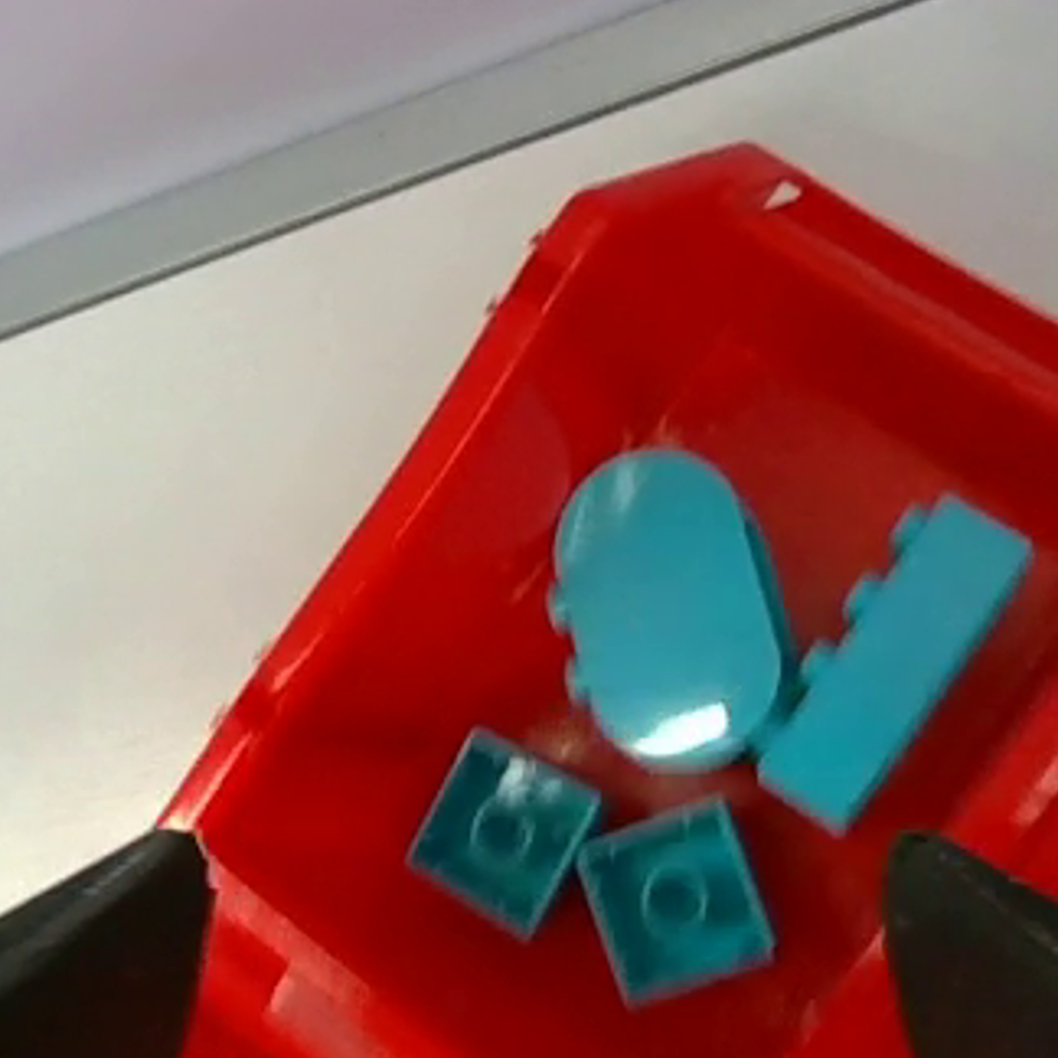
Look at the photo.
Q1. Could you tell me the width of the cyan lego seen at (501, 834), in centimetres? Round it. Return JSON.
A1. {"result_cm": 3}

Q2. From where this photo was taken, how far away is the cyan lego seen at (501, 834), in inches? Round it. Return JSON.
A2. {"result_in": 11}

